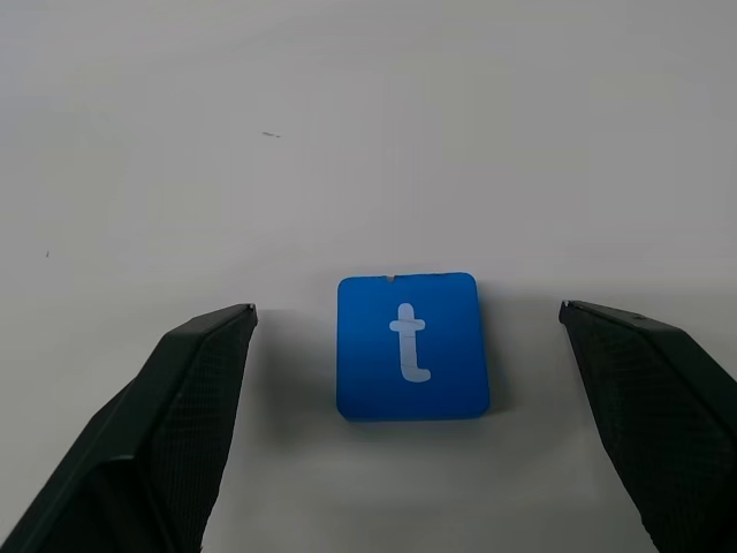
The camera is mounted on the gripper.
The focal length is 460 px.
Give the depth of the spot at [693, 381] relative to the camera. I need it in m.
0.064m.
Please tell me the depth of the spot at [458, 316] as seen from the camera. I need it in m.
0.103m.
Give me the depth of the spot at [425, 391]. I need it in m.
0.097m.
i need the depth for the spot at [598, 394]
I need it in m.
0.088m.
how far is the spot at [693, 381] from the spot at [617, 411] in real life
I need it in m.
0.019m.
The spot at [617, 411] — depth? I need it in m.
0.081m.
